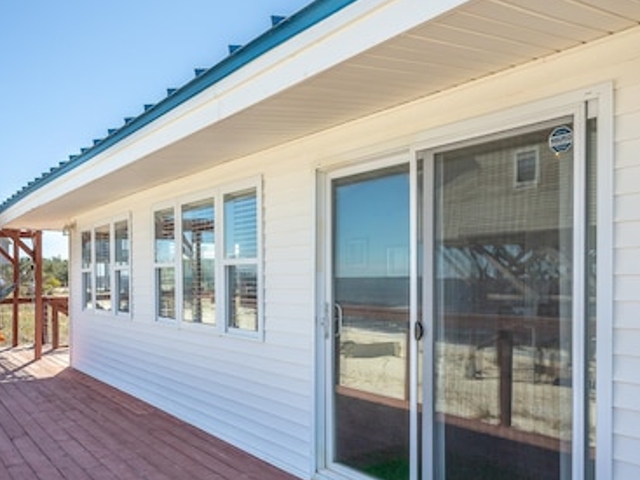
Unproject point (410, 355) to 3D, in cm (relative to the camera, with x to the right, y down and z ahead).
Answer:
(47, 60, 285)

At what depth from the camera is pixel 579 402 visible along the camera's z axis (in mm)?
2150

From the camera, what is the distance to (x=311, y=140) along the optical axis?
358 centimetres

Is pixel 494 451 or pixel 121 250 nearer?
pixel 494 451

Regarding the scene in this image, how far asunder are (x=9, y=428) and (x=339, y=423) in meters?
3.13

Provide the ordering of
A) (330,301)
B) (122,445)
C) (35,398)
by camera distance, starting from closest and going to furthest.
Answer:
(330,301), (122,445), (35,398)

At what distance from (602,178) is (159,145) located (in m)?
2.66

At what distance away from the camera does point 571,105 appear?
225 centimetres

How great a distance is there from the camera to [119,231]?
652 centimetres

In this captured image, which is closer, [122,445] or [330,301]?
[330,301]

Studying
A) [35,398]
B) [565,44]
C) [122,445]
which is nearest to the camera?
[565,44]

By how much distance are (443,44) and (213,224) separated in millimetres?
2904

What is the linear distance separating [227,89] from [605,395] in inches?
88.2

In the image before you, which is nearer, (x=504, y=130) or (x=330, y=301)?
(x=504, y=130)

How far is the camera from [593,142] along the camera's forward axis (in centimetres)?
220

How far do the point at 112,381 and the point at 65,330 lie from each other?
6.77m

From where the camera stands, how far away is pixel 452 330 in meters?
2.63

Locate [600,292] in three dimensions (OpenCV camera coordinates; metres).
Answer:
(1.05, 0.20, 2.10)

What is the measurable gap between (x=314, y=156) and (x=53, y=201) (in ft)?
12.7

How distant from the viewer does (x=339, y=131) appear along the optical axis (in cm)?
335

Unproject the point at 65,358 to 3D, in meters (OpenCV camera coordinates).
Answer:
(-4.09, 1.90, 8.62)

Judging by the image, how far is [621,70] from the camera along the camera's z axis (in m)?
2.12

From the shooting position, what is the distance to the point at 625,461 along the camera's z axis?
2008mm
